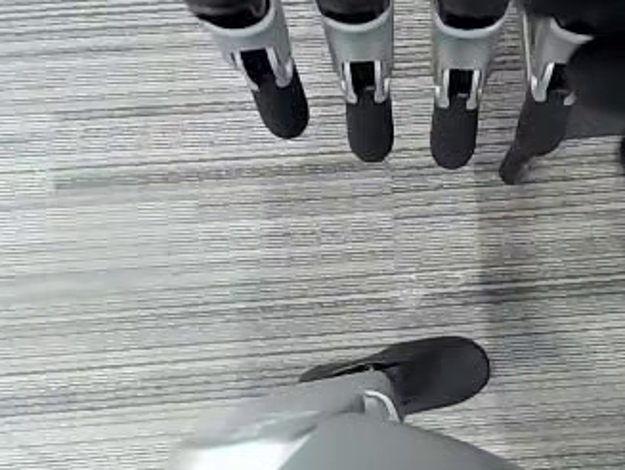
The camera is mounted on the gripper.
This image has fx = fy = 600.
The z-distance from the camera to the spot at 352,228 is 57 cm.
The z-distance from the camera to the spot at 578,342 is 52 cm.
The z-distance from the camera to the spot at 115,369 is 60 cm.
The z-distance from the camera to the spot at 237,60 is 15 cm.
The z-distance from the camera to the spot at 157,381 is 59 cm.
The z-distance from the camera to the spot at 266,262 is 59 cm.
